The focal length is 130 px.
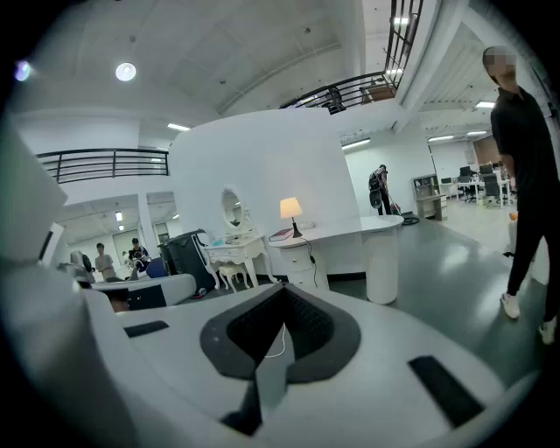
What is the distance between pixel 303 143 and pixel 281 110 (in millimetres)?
596

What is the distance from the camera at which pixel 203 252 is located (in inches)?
83.09

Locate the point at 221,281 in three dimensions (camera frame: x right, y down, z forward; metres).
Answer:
(-1.107, 1.090, 2.174)

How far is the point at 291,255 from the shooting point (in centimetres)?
115.2

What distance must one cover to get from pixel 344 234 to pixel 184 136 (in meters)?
3.88

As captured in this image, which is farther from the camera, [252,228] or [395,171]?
[395,171]

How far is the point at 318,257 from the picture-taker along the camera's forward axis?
3.949ft

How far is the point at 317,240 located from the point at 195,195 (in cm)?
266.6

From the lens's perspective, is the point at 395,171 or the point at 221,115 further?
the point at 221,115

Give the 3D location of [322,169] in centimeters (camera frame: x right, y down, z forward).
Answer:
(44.7, -58.8, 141.3)

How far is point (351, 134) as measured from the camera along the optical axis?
3.04 metres

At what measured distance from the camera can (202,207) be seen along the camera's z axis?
8.004ft

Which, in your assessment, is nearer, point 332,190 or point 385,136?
point 332,190

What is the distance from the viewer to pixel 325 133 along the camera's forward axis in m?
1.32

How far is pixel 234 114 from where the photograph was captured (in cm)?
469.5

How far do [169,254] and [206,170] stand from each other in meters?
1.76

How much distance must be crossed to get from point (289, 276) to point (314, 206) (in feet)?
2.75

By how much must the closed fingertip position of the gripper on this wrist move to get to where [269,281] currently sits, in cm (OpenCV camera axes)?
(-21.6, 91.9, 193.3)

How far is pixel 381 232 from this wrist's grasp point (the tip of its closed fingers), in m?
1.06

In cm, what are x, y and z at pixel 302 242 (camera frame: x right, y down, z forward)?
(15.6, 17.2, 105.0)

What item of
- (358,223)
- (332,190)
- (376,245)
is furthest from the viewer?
(332,190)

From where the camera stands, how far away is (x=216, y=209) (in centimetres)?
225.9

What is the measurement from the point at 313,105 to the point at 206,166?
10.412 ft

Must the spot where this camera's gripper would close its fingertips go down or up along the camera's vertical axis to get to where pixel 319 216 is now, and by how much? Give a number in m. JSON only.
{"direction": "up", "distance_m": 0.109}

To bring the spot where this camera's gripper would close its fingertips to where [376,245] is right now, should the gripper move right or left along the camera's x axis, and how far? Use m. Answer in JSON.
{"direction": "right", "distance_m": 0.738}

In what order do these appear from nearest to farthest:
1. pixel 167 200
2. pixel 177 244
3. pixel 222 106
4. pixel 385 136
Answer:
pixel 177 244, pixel 385 136, pixel 167 200, pixel 222 106

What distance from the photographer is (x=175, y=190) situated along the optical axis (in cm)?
291.0
